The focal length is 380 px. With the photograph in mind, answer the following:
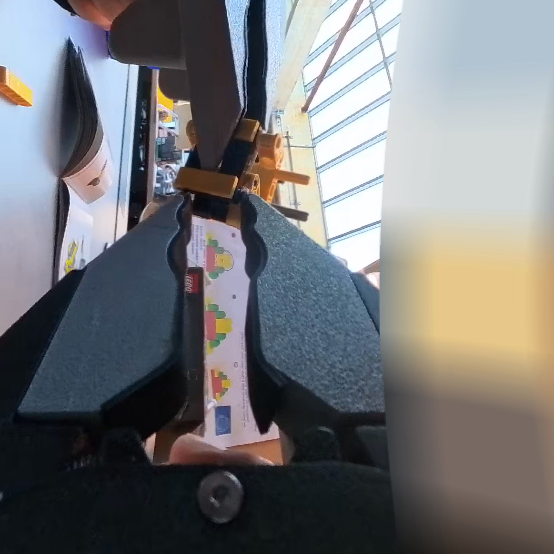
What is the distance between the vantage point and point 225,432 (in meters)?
0.479

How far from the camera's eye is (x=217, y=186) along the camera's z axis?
0.137 metres

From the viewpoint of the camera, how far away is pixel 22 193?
0.191m

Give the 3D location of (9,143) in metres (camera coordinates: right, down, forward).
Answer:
(-0.138, -0.068, 0.169)

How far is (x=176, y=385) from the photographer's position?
73 millimetres

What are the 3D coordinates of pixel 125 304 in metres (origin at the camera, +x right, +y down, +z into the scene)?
(-0.035, 0.006, 0.082)

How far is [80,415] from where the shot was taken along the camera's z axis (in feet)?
0.202

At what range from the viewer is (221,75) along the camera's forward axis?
0.126 meters

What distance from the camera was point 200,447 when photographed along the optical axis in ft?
0.405

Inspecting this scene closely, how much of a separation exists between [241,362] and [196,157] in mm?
399

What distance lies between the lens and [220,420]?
0.476m

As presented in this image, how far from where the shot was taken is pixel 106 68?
427mm

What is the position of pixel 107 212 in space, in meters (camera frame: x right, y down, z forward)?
(-0.241, -0.090, 0.491)

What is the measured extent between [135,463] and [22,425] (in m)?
0.021
